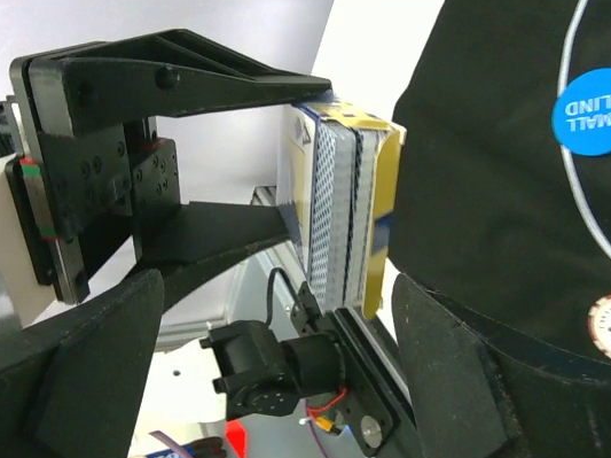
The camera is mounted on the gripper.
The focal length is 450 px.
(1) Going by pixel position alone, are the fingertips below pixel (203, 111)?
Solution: yes
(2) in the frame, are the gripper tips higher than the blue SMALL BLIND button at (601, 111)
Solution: no
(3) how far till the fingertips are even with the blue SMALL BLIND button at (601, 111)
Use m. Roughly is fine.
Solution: 0.13
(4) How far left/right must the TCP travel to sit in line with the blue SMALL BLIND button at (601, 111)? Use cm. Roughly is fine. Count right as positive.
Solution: +18
